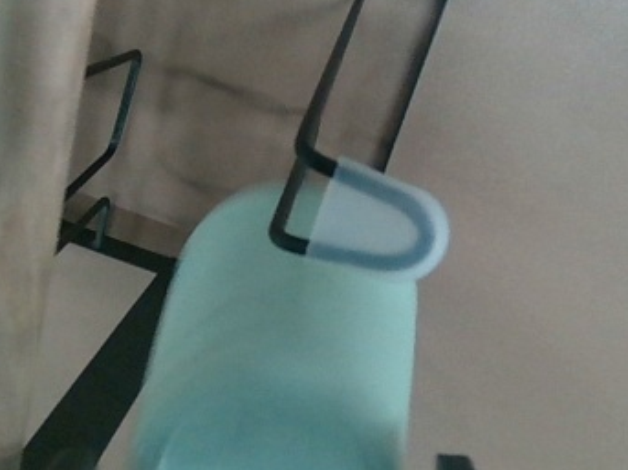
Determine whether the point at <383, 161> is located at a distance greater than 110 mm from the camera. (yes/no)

yes

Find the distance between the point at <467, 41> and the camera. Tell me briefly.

About 257 mm.

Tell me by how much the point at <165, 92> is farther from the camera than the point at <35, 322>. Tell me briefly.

It's 158 mm deeper.

